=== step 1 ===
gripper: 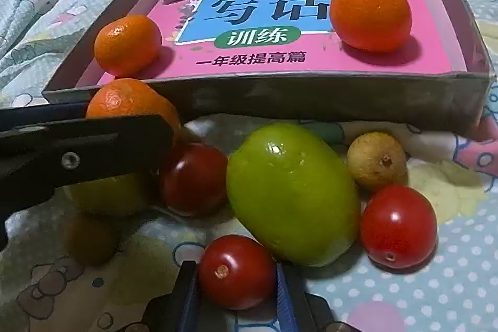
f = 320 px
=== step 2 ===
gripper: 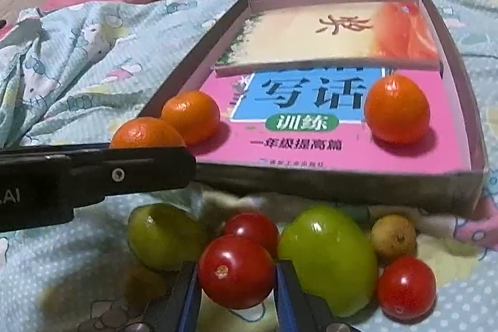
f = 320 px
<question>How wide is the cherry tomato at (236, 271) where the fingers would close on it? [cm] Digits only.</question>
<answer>2.8</answer>
